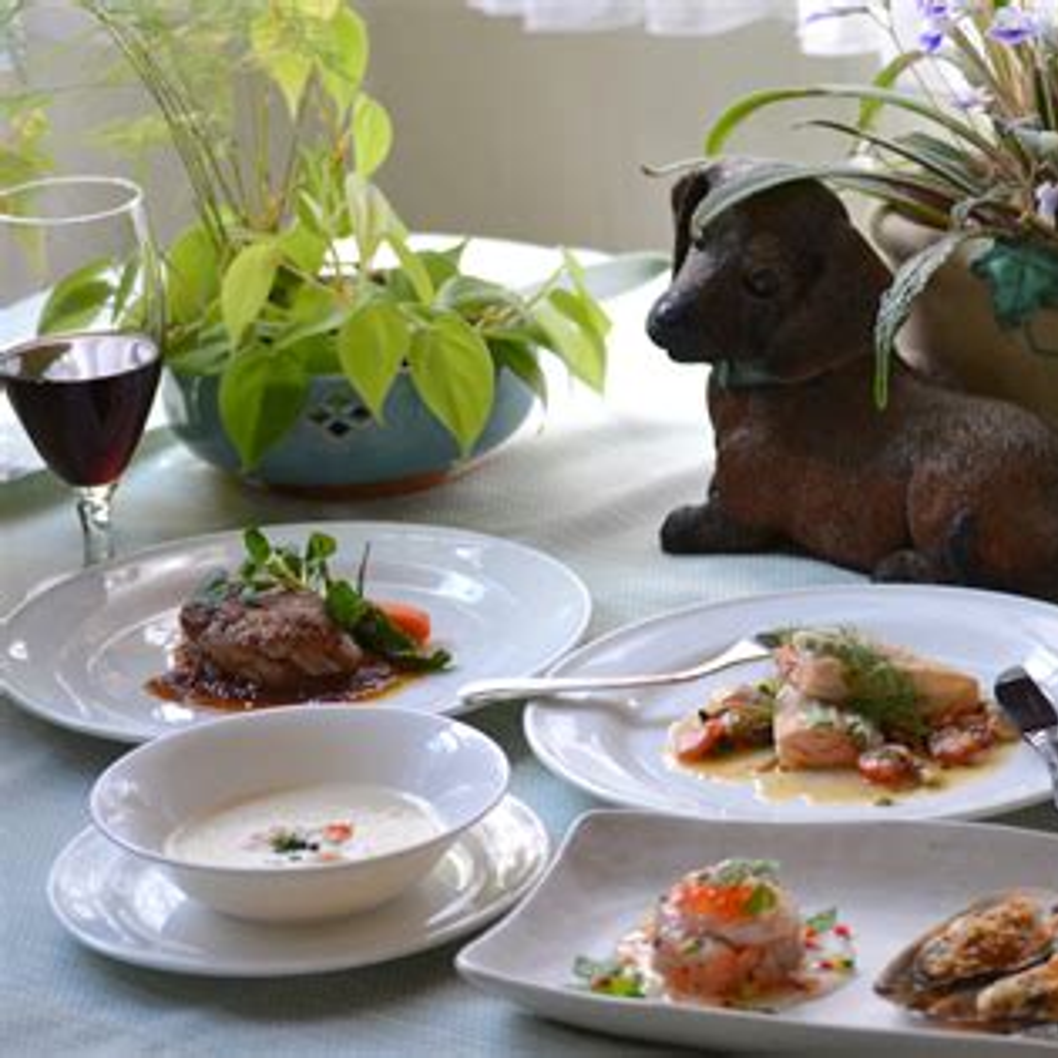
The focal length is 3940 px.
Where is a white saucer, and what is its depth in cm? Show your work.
Location: (243, 948)
Opposite edges: (65, 925), (539, 874)
Apparent size = sqrt((539 - 65)^2 + (925 - 874)^2) = 477 px
Physical size ≈ 18.8 cm
Distance = focal length * physical size / apparent size = 3940 * 18.8 / 477 = 155.3 cm
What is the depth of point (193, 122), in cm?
203.8
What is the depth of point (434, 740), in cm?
162.1
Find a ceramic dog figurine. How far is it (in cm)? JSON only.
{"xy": [834, 428], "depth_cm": 189.9}
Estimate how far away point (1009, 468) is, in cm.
182.5
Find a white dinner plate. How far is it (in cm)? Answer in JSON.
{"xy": [888, 612], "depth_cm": 180.3}
